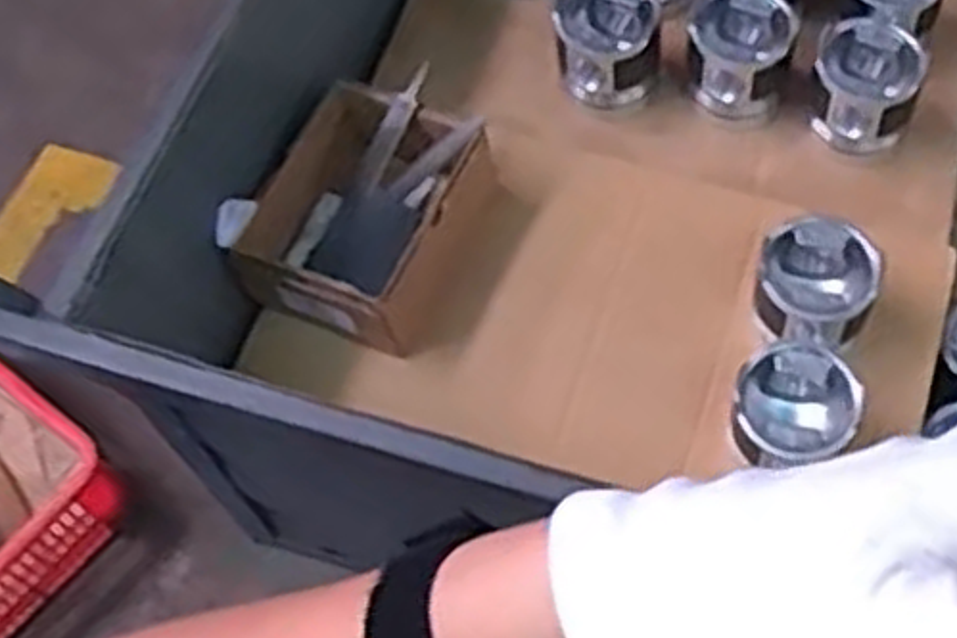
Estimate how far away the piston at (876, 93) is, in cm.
116.6
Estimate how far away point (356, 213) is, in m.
1.05
